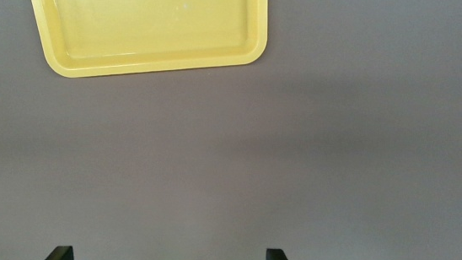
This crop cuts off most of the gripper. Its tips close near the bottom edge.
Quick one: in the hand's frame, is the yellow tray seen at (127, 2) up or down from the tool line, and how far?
219 mm up

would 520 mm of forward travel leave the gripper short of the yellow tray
No

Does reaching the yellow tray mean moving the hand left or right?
Left

